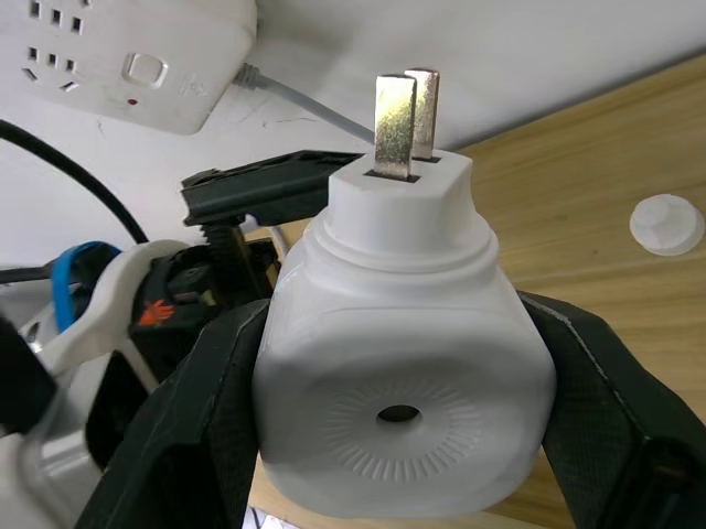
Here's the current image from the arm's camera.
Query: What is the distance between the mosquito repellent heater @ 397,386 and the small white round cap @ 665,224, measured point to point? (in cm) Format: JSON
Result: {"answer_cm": 19.4}
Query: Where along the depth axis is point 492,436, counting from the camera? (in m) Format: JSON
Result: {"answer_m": 0.080}
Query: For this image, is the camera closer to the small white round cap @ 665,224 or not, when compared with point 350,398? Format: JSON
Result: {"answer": false}
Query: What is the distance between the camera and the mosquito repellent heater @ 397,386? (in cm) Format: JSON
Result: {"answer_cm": 7.4}
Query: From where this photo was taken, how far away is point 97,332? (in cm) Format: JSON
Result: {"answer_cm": 11.5}
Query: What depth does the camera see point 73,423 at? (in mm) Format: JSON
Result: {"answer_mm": 90}
